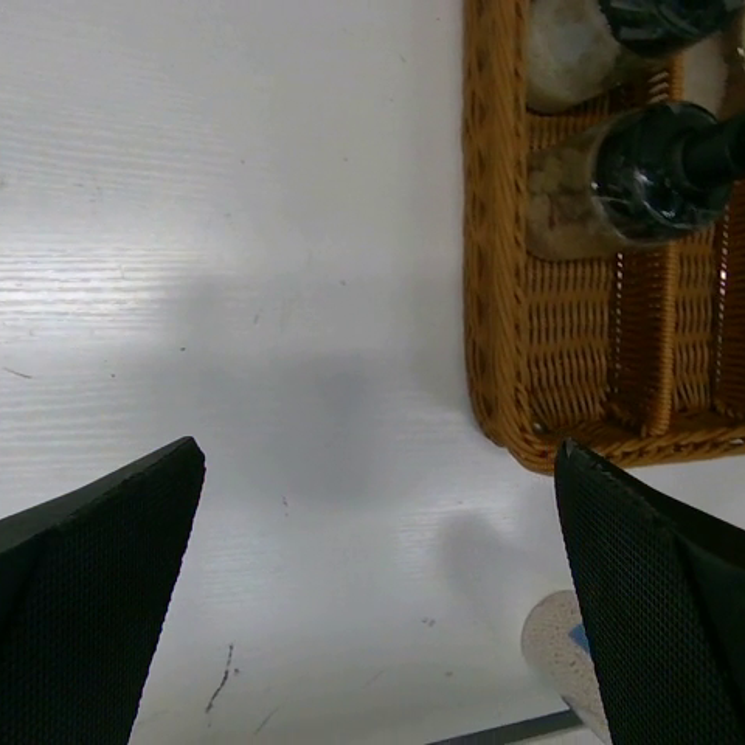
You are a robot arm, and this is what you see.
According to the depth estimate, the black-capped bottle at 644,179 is 0.253 m from the camera.
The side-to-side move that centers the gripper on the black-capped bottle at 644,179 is 0.107 m to the right.
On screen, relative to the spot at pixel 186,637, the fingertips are higher.
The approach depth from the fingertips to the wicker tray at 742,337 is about 0.187 m.
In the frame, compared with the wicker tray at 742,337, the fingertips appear lower.
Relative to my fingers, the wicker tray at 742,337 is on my right.
